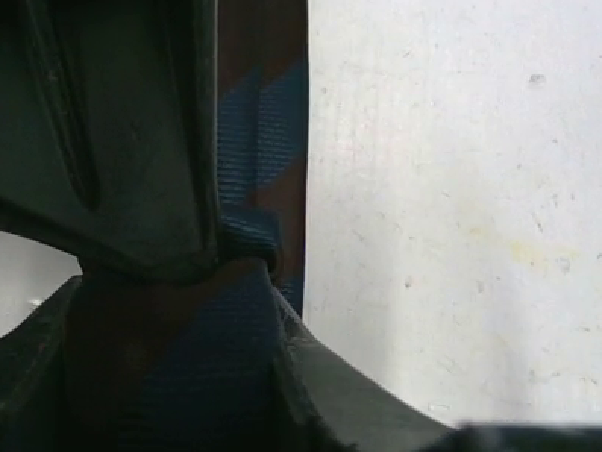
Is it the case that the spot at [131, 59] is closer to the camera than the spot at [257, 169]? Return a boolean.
true
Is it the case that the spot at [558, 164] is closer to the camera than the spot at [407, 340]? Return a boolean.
false
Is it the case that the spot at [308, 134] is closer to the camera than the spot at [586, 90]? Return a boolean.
true
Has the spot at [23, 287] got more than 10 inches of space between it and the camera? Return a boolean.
false
